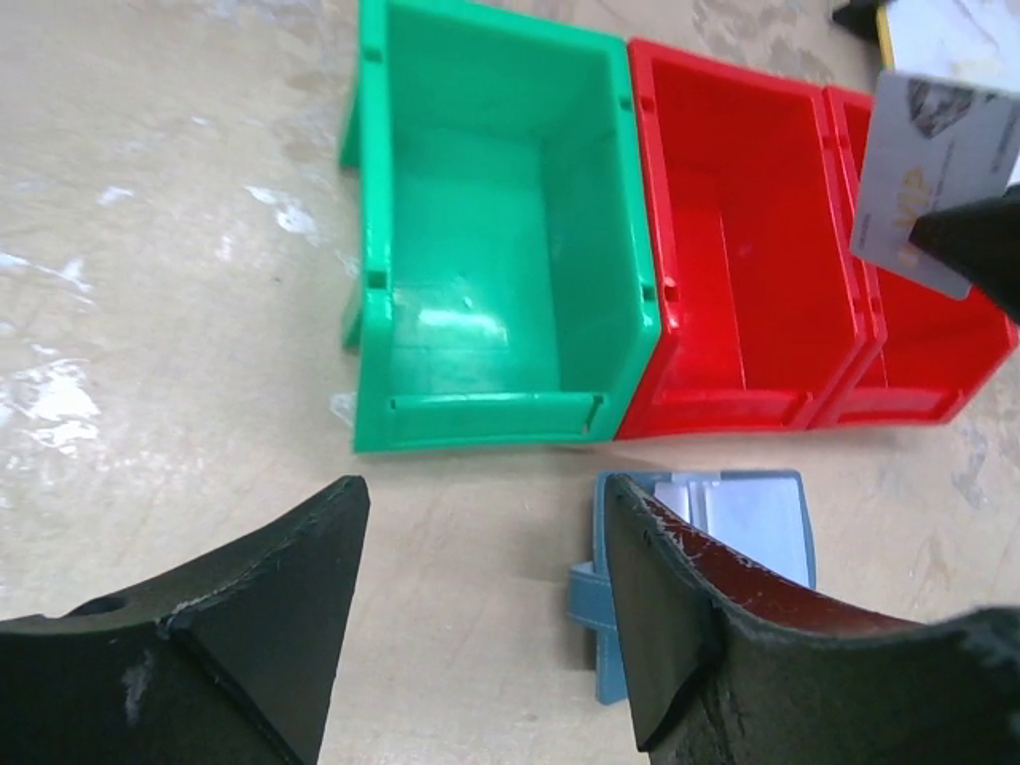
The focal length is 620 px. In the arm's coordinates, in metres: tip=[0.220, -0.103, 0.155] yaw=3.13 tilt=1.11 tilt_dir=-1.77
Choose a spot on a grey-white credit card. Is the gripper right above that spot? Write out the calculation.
Grey-white credit card: pixel (944, 139)
Going straight down, the gripper lands at: (380, 514)
Error right in the picture ~ 0.168 m
Error up in the picture ~ 0.130 m
Picture right, in the arm's axes = (cos(yaw), sin(yaw)) = (cos(3.13), sin(3.13)) = (-1.000, 0.012)
Picture up, in the arm's axes = (-sin(yaw), cos(yaw)) = (-0.012, -1.000)
Move = error right * picture right + error up * picture up = 0.168 * (-1.000, 0.012) + 0.130 * (-0.012, -1.000) = (-0.170, -0.128) m
Target = tip + move = (0.220, -0.103) + (-0.170, -0.128) = (0.050, -0.231) m
Length of the move = sqrt((-0.170)**2 + (-0.128)**2) = 0.213 m
Lined up (within 0.02 m)? 0.213 >= 0.02, so no
